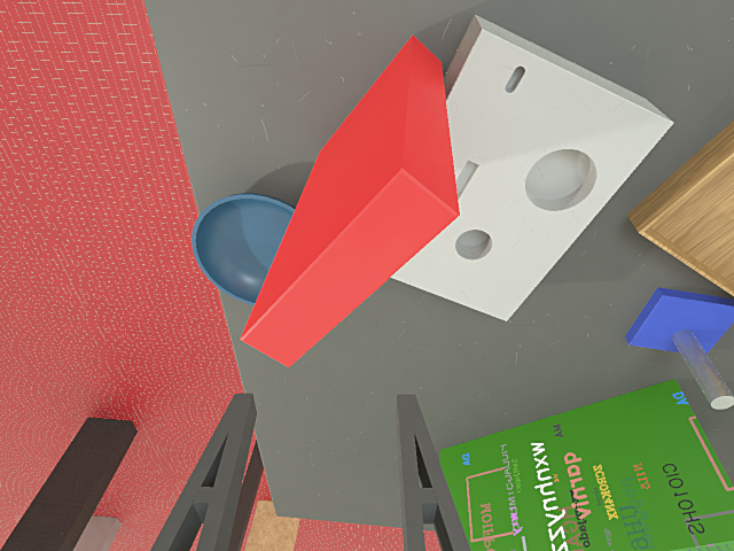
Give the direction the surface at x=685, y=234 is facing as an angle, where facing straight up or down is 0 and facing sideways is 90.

0 deg

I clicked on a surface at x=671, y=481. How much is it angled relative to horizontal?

90 deg

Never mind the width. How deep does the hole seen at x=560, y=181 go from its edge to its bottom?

1.4 cm

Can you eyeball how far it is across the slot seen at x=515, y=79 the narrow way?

0.5 cm

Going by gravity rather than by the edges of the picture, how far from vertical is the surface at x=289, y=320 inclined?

90 deg

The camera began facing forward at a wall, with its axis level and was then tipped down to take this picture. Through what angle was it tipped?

52 deg

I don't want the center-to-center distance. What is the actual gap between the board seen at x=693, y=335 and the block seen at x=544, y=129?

10.3 cm

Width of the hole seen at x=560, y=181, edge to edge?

3.8 cm

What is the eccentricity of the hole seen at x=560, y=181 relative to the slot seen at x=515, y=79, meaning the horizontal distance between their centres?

6.4 cm

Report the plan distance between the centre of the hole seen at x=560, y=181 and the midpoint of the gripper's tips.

10.5 cm

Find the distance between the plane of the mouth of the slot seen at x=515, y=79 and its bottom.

0.8 cm

